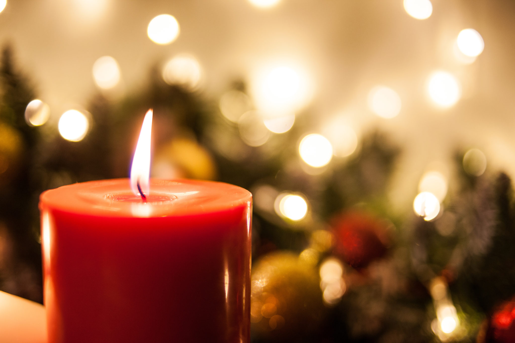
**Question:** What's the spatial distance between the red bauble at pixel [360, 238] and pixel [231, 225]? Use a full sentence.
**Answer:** The vector from the red bauble at pixel [360, 238] to pixel [231, 225] has a length of 0.228 m.

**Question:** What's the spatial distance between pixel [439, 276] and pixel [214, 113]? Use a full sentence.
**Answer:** The vector from pixel [439, 276] to pixel [214, 113] has a length of 0.310 m.

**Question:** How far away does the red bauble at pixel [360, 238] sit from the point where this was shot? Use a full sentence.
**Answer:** In this image, the depth of the red bauble at pixel [360, 238] is roughly 0.436 m.

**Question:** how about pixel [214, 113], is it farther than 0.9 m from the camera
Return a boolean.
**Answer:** false

